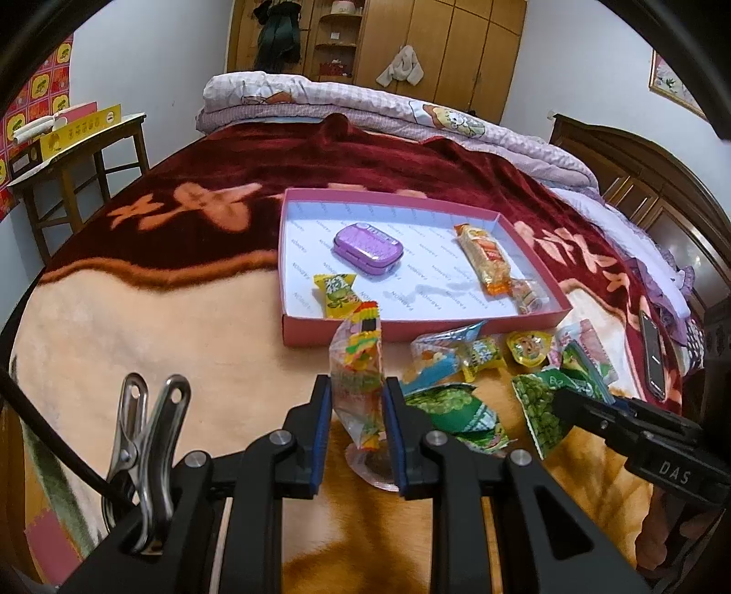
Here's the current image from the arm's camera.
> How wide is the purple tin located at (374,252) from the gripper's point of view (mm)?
Around 60 millimeters
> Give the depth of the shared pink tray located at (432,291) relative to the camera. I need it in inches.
Around 9.5 inches
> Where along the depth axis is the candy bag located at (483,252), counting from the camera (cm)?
Around 26.4 centimeters
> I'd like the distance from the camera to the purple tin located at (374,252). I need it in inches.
Around 9.2 inches
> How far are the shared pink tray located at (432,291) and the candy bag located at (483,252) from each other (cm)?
Around 8.1 centimeters
